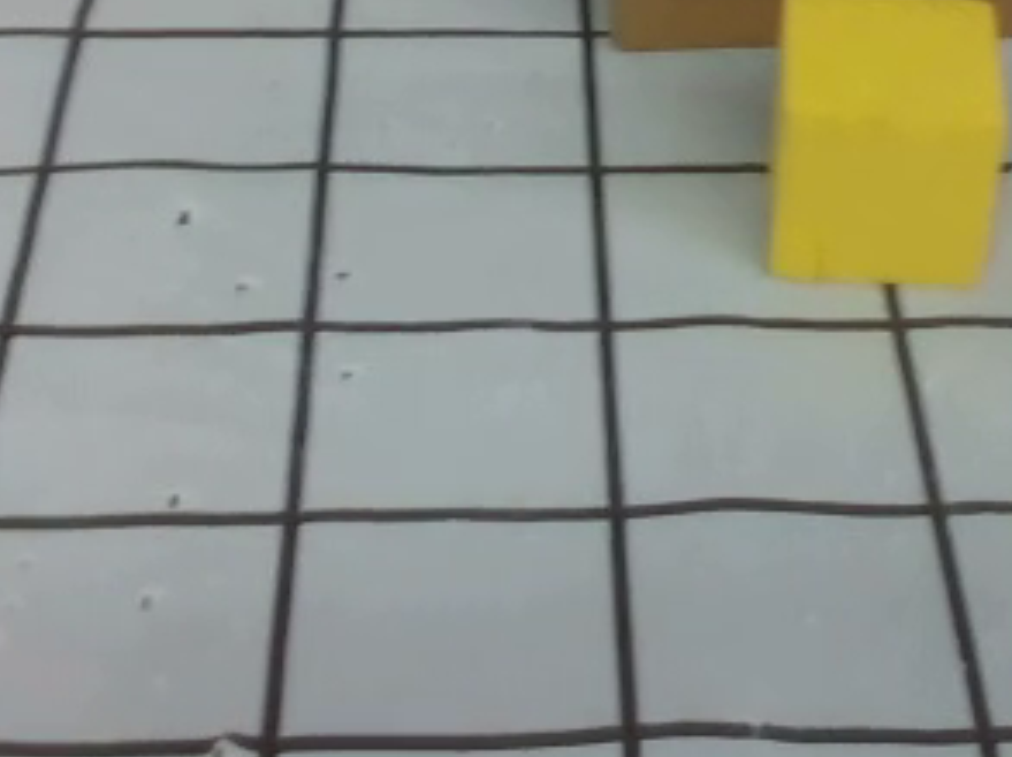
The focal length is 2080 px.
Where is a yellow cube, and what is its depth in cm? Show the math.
Pixel: (885, 129)
Endpoints: (776, 132), (1007, 143)
Size in pixels = √((1007 - 776)² + (143 - 132)²) = 231 px
Physical size ≈ 3.7 cm
Distance = focal length × physical size / size in pixels = 2080 × 3.7 / 231 = 33.3 cm
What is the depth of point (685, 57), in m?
0.402
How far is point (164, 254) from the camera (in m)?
0.359
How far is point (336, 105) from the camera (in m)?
0.391
